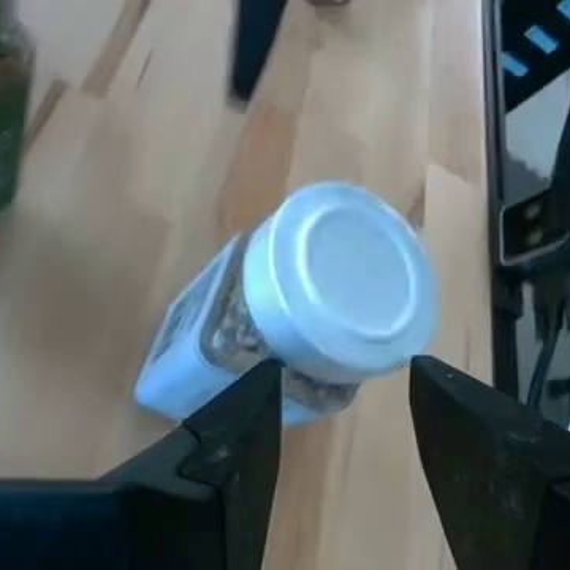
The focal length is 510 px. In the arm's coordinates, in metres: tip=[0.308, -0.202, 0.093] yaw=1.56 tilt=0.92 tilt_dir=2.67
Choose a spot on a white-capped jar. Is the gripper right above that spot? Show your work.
White-capped jar: at (312, 295)
Spot straight below the gripper: (340, 378)
Gap right in the picture ≈ -0.014 m
Gap up in the picture ≈ 0.012 m
Picture right, in the arm's axes = (cos(yaw), sin(yaw)) = (cos(1.56), sin(1.56)) = (0.011, 1.000)
Picture up, in the arm's axes = (-sin(yaw), cos(yaw)) = (-1.000, 0.011)
Move = gap right × picture right + gap up × picture up = -0.014 × (0.011, 1.000) + 0.012 × (-1.000, 0.011) = (-0.012, -0.014) m
New position = tip + move = (0.308, -0.202) + (-0.012, -0.014) = (0.296, -0.216) m
Distance to move = √((-0.012)² + (-0.014)²) = 0.018 m
Lined up (within 0.02 m)? 0.018 < 0.02, so yes
